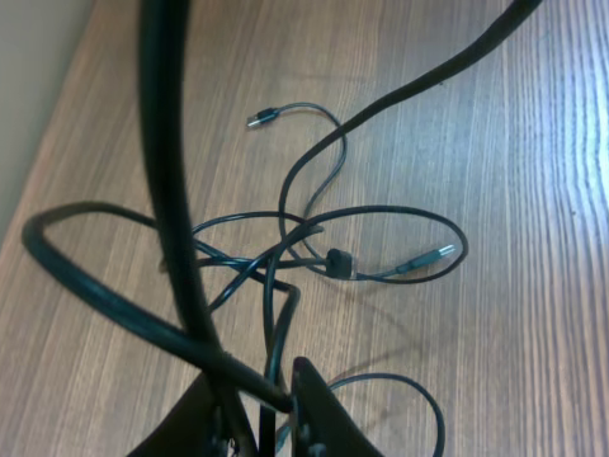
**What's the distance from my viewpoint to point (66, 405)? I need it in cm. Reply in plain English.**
The depth of point (66, 405) is 35.1 centimetres.

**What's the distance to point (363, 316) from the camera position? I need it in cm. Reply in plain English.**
From where the picture was taken, point (363, 316) is about 34.8 centimetres away.

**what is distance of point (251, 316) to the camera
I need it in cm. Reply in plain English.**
The camera sees point (251, 316) at a depth of 35.9 centimetres.

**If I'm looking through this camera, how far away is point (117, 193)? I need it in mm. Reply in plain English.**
Measured from the camera, point (117, 193) is 424 millimetres away.

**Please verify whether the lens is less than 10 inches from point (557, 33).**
no

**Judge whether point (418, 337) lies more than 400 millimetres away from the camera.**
no

